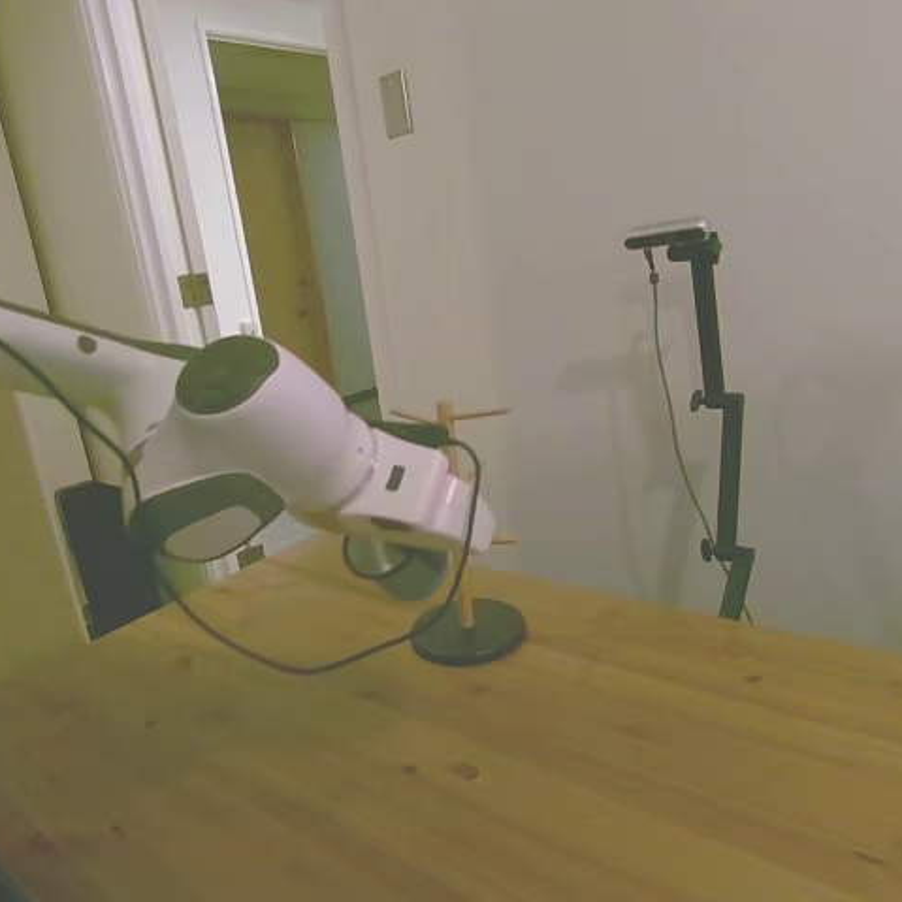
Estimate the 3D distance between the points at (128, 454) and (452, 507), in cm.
24.2
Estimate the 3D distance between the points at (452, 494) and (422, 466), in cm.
3.5
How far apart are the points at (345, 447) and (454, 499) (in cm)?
9.9
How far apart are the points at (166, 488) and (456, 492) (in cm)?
21.5
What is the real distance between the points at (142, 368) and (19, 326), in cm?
9.0
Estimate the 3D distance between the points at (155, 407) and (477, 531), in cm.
26.5
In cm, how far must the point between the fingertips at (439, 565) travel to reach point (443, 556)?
2.1
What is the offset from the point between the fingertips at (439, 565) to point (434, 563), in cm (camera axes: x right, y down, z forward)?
-0.6, -0.8, -3.7
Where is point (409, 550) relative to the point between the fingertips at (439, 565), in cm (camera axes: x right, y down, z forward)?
-2.9, -2.3, -5.4
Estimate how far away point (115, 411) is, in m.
0.567
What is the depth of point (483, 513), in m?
0.600
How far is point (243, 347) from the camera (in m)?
0.485
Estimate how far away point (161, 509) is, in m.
0.495
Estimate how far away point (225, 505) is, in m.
0.495
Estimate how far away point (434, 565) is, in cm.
71.0
